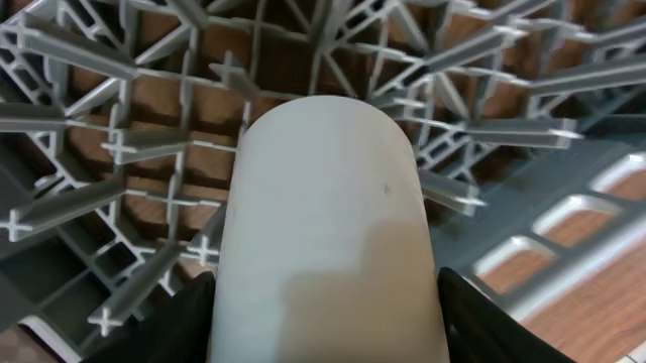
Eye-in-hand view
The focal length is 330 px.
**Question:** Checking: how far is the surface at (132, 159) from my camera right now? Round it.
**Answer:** I'd say 0.14 m.

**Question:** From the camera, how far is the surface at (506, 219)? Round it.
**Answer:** It's 0.20 m away.

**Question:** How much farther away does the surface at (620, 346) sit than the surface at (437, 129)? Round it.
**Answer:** The surface at (620, 346) is 0.06 m farther back.

